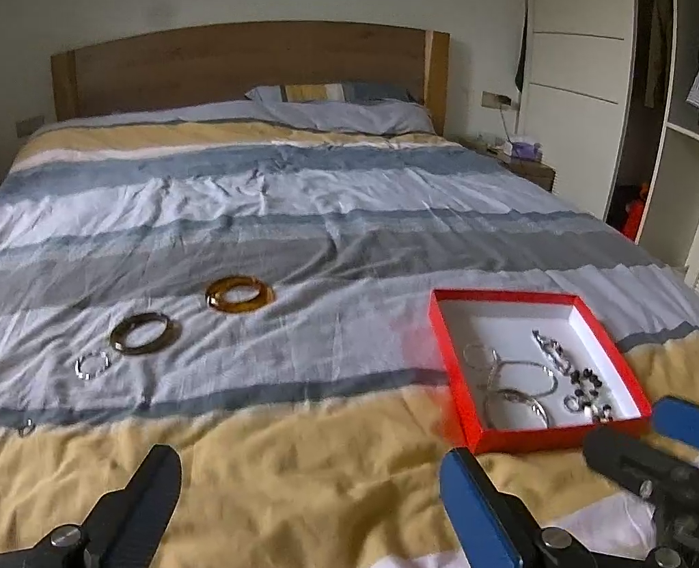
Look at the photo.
Input: I'm trying to figure out if the surface at [130, 239] or the surface at [193, 65] is closer to the camera. Which?
Output: surface at [130, 239]
Input: Find the distance between the surface at [605, 194] and the surface at [193, 65]. (in meters) Leave out the unit.
Output: 1.88
Input: Tell me how far into the scene the surface at [314, 388] sits, measured from the camera. (in meters) Leave out the unit.
Output: 0.38
Input: Quick one: depth of the surface at [393, 458]? (in meters) Leave out the unit.
Output: 0.31
Input: I'd like the distance from the camera to the surface at [605, 194]. (in meters) Leave out the unit.
Output: 1.58
Input: The surface at [157, 14] — depth? (in meters) Leave out the unit.
Output: 1.48
Input: Report the point-to-point distance between the surface at [393, 458] and the surface at [314, 388]. (in meters) Leave out the unit.
Output: 0.11
